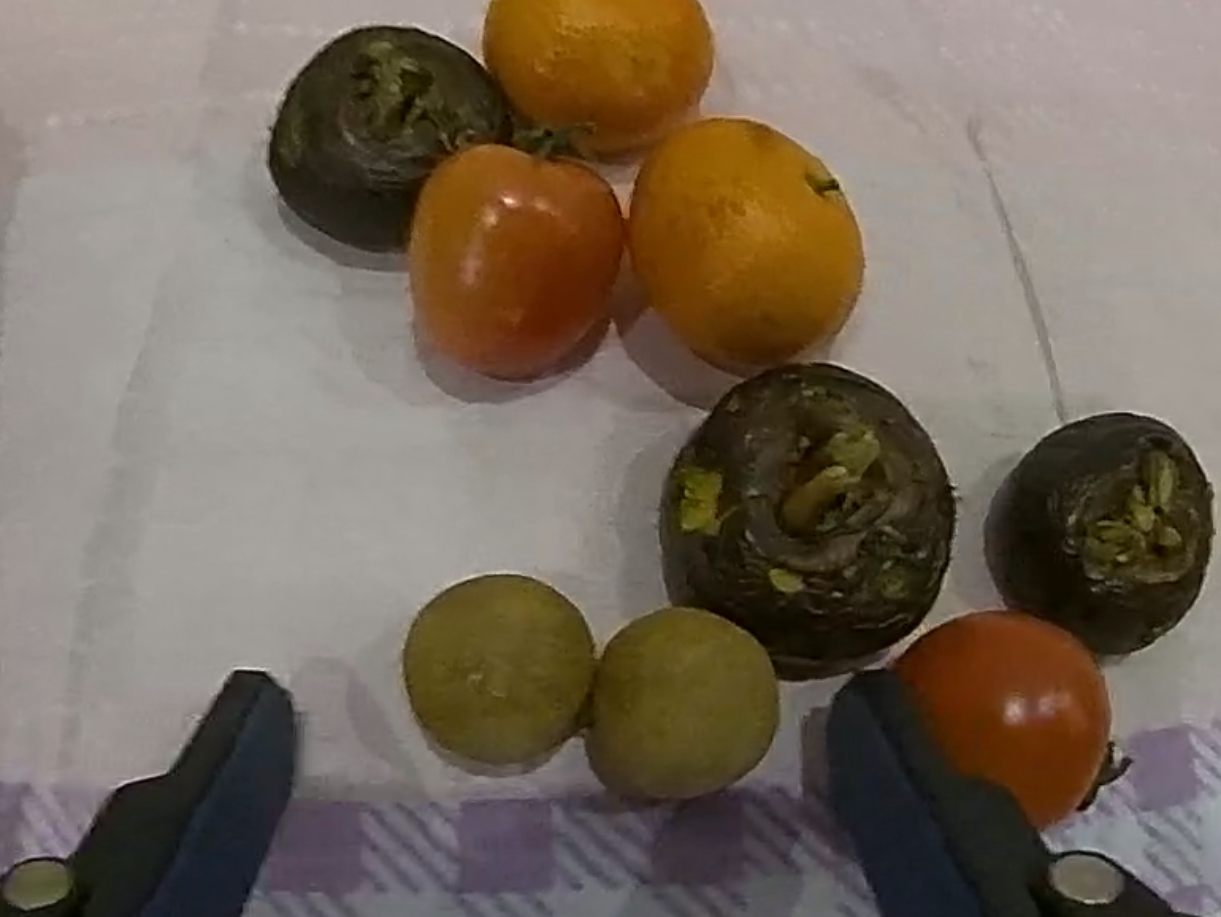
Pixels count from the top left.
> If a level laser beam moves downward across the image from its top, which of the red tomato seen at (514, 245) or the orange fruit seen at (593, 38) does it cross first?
the orange fruit
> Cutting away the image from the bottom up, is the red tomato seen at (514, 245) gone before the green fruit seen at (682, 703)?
no
